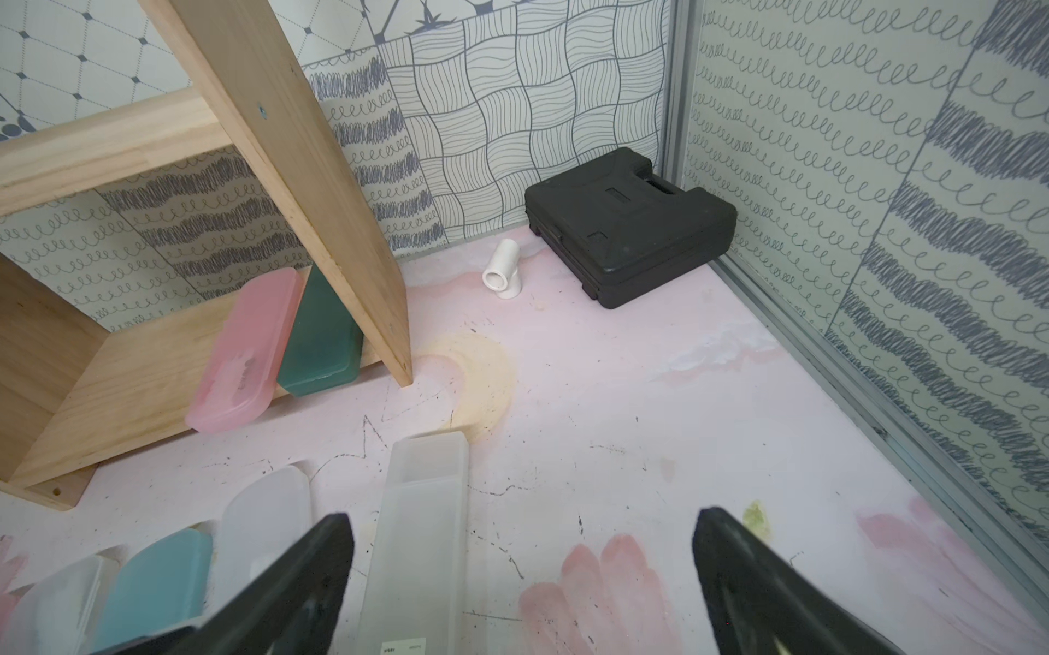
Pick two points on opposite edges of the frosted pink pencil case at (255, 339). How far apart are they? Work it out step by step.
Actual size ≈ 21.1 cm
Endpoints: (218, 432), (284, 268)
Size in pixels = √((284 − 218)² + (432 − 268)²) = 177 px
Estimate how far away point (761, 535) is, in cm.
27.3
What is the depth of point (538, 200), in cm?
52.8
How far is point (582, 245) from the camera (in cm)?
44.2
